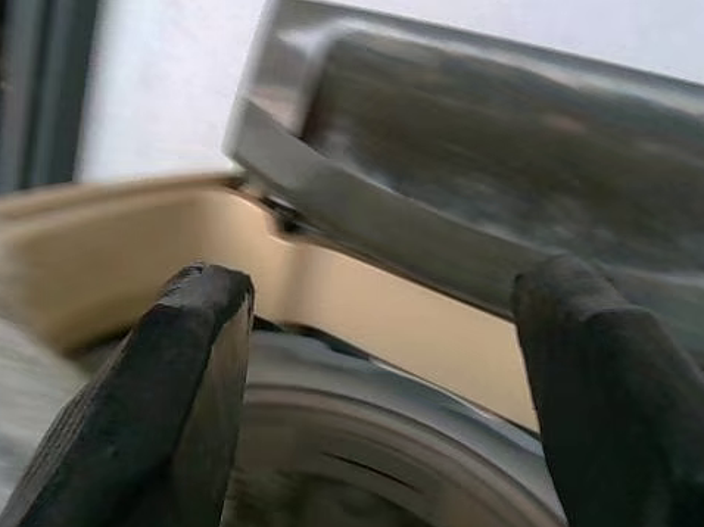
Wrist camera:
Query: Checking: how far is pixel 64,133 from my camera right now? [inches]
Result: about 30.7 inches
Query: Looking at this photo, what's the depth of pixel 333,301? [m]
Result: about 0.462 meters
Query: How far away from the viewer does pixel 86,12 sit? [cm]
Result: about 72.7 centimeters
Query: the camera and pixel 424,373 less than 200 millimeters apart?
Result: no
